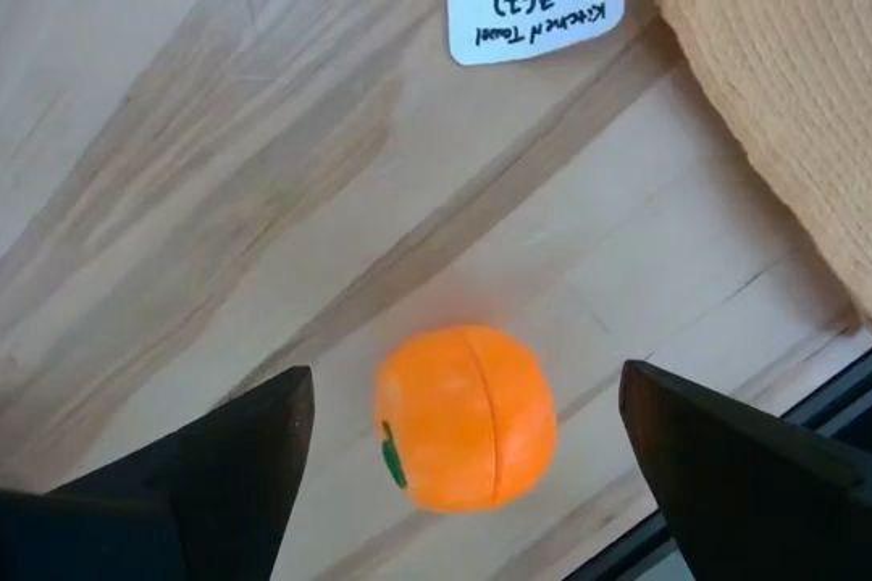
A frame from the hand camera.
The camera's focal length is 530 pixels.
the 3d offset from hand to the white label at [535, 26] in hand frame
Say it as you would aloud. right by two centimetres, up by eight centimetres, forward by seven centimetres
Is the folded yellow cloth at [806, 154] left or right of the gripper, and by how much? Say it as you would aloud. right by ten centimetres
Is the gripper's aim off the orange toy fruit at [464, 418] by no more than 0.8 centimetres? no
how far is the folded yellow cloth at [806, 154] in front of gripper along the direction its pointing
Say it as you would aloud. six centimetres
